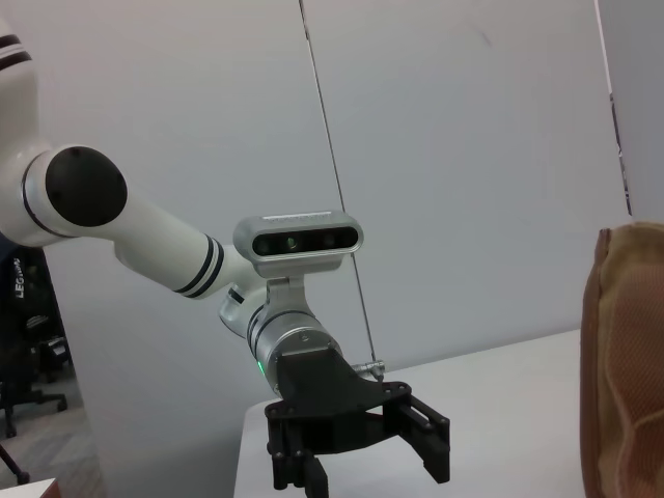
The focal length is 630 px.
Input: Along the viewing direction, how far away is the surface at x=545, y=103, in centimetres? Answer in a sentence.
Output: From where the picture was taken, the surface at x=545, y=103 is about 88.2cm away.
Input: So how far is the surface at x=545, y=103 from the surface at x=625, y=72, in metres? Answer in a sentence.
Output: A straight line from the surface at x=545, y=103 to the surface at x=625, y=72 would be 0.109m long.
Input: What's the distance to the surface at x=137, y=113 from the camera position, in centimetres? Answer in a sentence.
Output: The surface at x=137, y=113 has a depth from the camera of 84.5cm.
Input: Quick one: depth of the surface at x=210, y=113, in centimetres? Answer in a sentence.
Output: The surface at x=210, y=113 lies at roughly 85.2cm from the camera.
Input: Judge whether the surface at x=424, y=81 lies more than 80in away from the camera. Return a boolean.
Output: false
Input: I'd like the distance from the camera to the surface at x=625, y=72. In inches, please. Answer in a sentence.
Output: The z-distance from the camera to the surface at x=625, y=72 is 33.9in.
